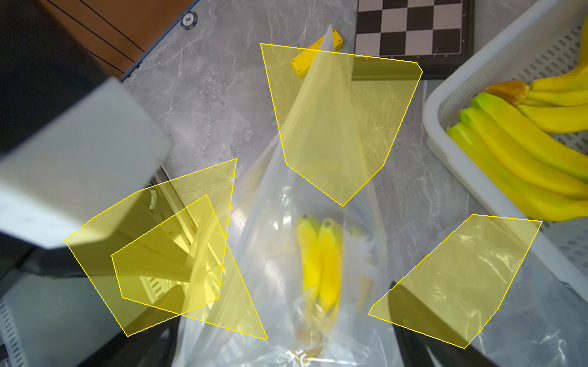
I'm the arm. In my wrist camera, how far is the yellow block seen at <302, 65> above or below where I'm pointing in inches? Up 3.7 inches
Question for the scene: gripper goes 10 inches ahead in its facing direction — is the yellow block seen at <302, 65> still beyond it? Yes
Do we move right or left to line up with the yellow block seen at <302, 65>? Right
